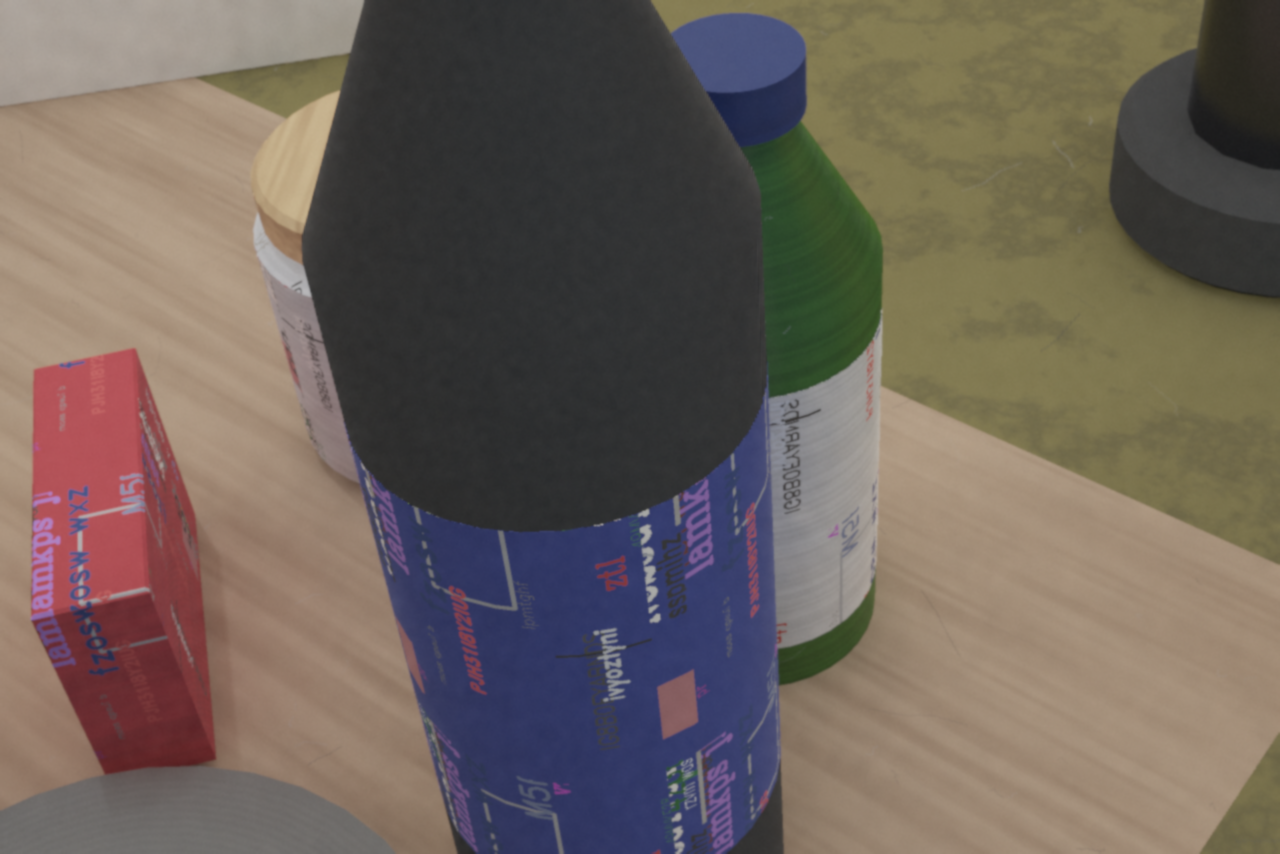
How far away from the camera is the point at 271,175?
1.531ft

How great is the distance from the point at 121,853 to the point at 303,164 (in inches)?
7.11

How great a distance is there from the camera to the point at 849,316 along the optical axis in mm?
379

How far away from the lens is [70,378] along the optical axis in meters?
0.459

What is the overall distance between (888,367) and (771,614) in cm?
20.2

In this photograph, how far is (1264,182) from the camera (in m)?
0.530

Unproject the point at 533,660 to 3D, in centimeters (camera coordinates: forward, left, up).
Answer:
(31.3, 1.9, -4.1)

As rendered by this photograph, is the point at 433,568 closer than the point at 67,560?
Yes

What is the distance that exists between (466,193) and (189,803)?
8.75 inches

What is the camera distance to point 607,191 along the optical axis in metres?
0.259

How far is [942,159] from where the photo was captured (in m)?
0.610

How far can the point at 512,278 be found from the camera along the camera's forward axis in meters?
0.260

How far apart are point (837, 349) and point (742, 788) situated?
0.312ft

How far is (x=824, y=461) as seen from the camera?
1.319ft

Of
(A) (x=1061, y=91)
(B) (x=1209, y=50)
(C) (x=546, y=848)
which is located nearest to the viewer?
(C) (x=546, y=848)

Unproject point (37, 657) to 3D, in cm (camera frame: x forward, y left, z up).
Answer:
(47.7, 16.2, -6.2)

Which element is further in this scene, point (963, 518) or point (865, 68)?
point (865, 68)
